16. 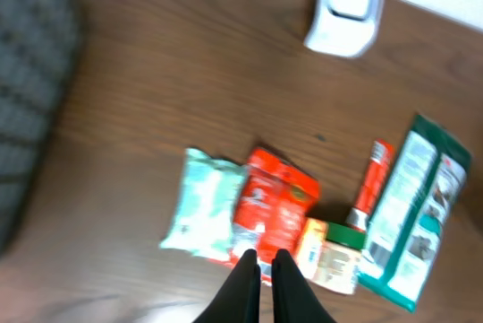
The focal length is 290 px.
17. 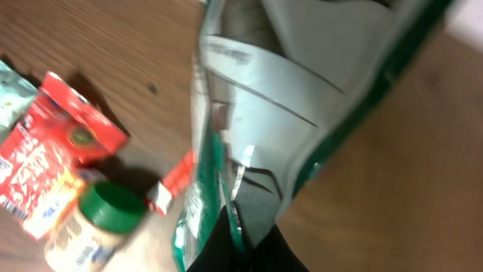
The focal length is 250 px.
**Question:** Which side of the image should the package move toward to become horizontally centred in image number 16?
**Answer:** left

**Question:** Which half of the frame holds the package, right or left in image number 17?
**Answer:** left

